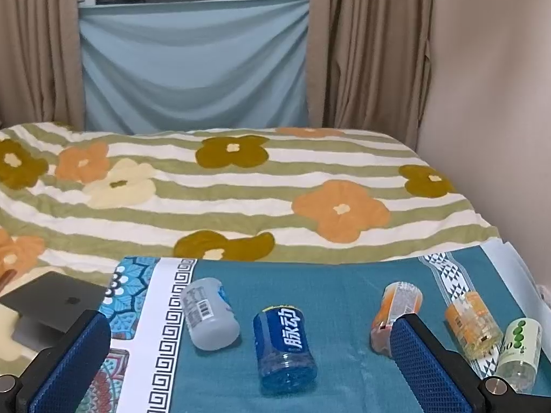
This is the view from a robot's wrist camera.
Query: After turning the image 90 degrees counterclockwise, is the white bottle at (214, 327) below or above the laptop at (52, 301)?
Result: above
Query: If the camera photo were rotated 180 degrees, which side of the laptop at (52, 301) would the white bottle at (214, 327) appear on: left or right?
Result: left
